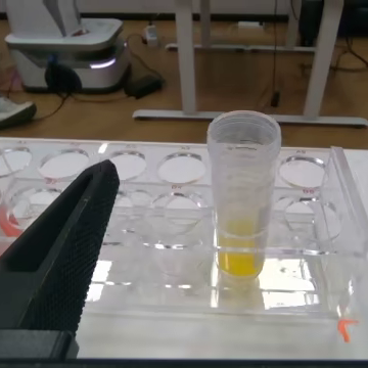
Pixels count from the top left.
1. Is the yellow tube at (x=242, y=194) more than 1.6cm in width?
Yes.
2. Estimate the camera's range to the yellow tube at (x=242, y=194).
14.4cm.
